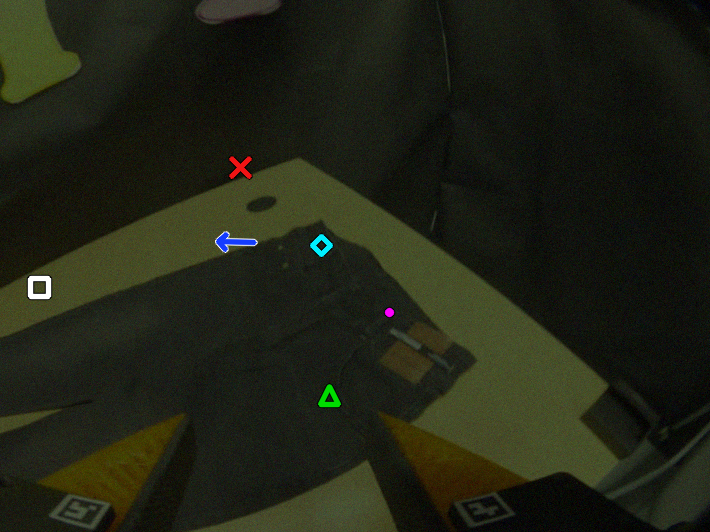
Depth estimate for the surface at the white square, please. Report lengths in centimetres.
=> ~44.6cm
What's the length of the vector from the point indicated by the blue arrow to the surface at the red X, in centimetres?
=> ~20.6cm
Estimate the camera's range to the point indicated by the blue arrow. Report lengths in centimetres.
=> ~48.7cm
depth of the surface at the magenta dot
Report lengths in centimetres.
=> ~35.7cm
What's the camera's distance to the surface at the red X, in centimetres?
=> ~60.7cm
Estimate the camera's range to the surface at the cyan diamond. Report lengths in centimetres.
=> ~45.3cm
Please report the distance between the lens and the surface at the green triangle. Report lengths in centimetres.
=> ~29.5cm
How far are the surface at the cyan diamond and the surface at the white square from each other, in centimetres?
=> ~51.8cm
